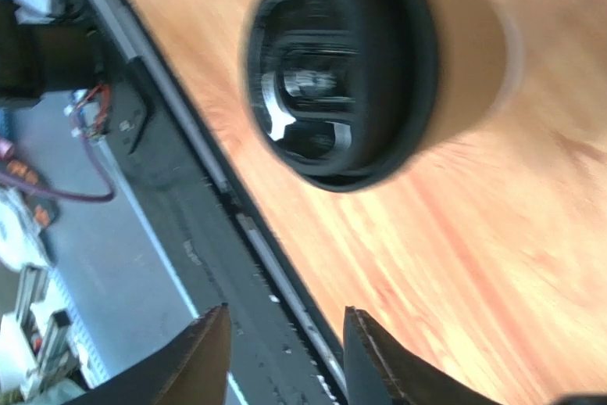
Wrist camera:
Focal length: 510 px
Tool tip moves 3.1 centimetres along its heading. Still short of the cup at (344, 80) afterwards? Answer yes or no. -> Yes.
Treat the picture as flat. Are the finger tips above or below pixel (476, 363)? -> Above.
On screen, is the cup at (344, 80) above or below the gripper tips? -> Above.
